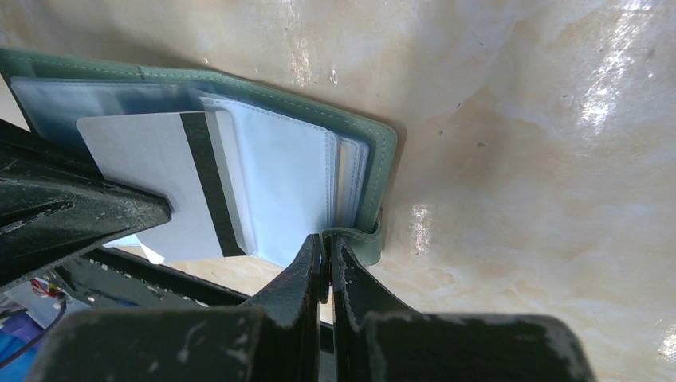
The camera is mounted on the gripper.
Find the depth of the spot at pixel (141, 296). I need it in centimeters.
34.2 cm.
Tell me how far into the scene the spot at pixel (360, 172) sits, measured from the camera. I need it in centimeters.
12.7 cm.
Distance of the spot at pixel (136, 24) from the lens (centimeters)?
13.4 cm.
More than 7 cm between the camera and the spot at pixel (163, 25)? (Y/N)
Y.
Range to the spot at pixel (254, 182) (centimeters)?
15.2 cm.
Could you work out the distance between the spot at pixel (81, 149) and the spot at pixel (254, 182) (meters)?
0.072 m.
